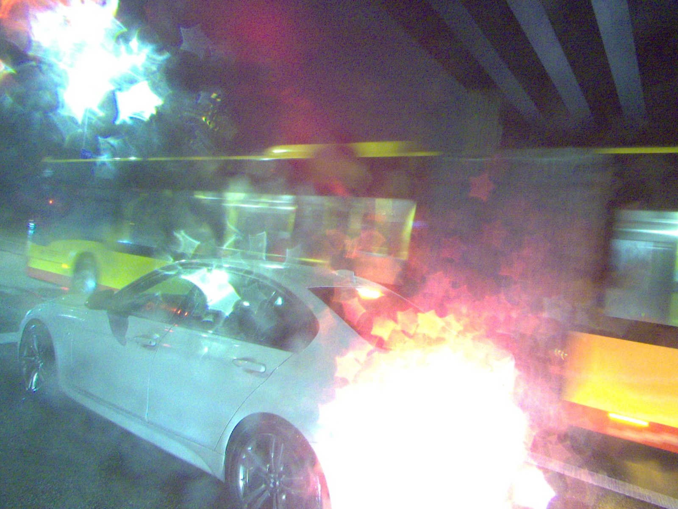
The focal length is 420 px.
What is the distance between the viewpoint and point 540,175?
411cm

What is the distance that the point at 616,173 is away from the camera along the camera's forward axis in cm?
378

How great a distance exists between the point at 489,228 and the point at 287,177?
2.83 metres

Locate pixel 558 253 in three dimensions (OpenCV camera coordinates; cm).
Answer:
(213, -1, 394)

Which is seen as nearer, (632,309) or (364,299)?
(364,299)

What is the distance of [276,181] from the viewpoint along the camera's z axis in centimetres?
587

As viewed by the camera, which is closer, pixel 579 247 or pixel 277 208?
pixel 579 247

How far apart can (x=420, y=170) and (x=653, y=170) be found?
7.16ft

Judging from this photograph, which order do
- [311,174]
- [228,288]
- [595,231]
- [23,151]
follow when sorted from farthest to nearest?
[23,151], [311,174], [595,231], [228,288]

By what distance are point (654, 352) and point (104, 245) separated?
853cm

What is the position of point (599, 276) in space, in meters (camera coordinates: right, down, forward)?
(2.42, 0.20, 3.75)

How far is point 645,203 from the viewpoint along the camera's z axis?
3.59 meters

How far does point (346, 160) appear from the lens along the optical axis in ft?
17.2

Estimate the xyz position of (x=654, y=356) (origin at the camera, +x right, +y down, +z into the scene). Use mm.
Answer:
(2733, 847, 3457)

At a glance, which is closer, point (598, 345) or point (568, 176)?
point (598, 345)

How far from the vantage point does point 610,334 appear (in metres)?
3.61

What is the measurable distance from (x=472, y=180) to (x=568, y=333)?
177 centimetres

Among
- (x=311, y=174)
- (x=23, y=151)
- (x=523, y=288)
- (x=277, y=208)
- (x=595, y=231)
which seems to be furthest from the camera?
(x=23, y=151)

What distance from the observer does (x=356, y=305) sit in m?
2.71

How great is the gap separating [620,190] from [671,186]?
0.37 metres

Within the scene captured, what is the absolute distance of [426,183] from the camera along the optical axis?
4614mm

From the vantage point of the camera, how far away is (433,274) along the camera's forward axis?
4.52 meters

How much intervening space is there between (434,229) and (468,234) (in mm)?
371
